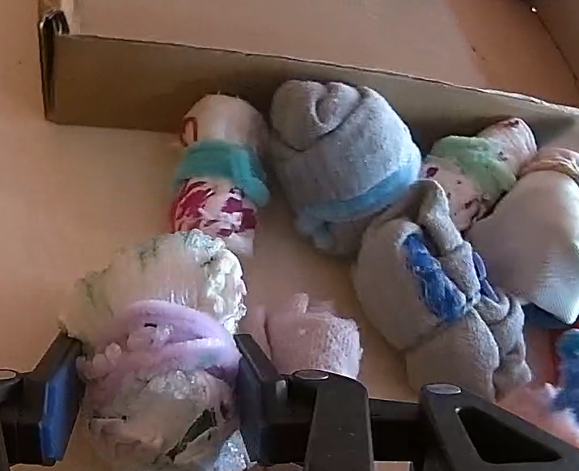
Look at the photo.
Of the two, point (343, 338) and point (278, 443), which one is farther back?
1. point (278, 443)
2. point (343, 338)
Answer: 2
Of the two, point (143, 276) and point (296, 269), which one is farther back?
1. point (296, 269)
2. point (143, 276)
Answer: 1
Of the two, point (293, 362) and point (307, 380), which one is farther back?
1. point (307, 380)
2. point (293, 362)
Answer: 2
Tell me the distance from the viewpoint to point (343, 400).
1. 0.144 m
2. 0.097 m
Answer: 2
